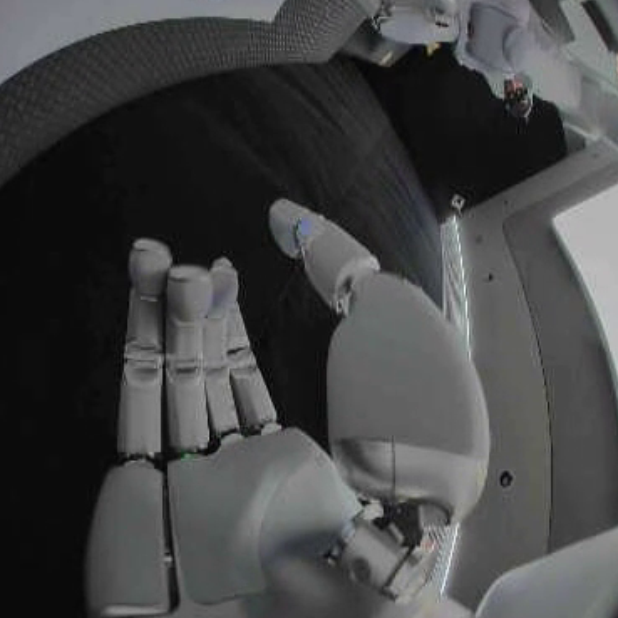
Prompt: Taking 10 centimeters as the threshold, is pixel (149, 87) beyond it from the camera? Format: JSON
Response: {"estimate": true}

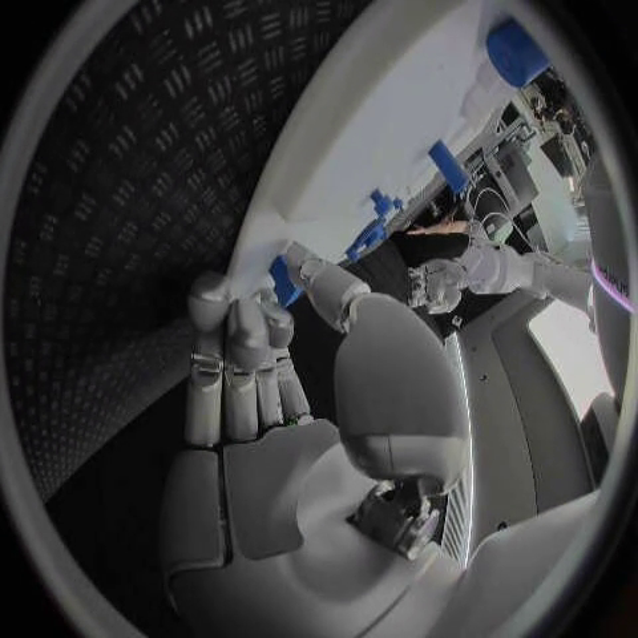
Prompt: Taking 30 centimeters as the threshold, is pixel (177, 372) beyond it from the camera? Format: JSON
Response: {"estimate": false}

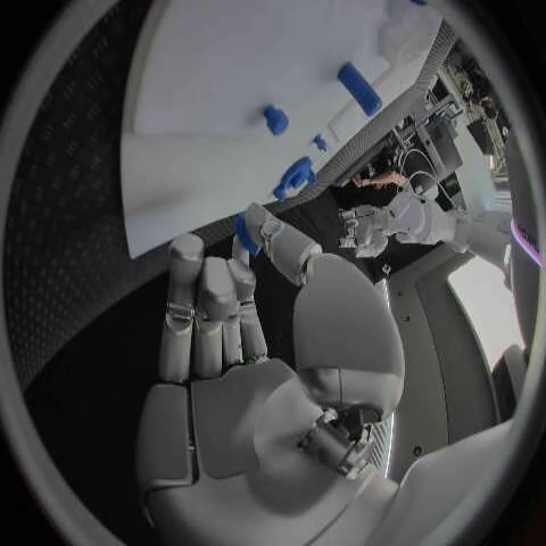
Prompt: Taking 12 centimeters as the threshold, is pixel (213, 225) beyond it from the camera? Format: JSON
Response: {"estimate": true}

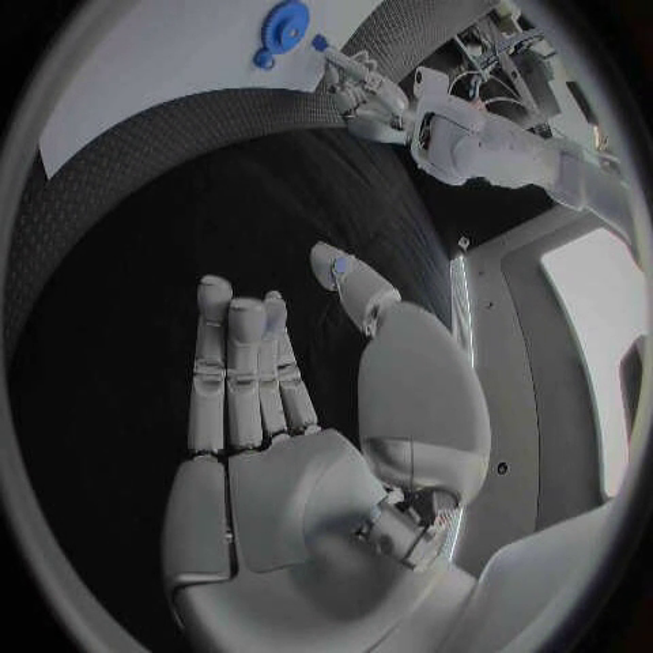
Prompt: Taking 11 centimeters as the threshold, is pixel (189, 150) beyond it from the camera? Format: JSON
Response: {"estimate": true}

